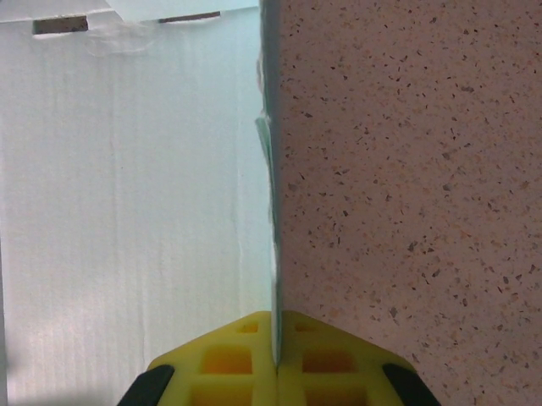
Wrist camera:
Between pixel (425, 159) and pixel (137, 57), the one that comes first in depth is pixel (137, 57).
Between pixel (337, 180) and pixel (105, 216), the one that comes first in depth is pixel (105, 216).
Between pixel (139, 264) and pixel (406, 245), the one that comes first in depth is pixel (139, 264).
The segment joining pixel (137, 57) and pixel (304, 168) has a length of 8 cm.
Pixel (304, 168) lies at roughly 16 cm from the camera.
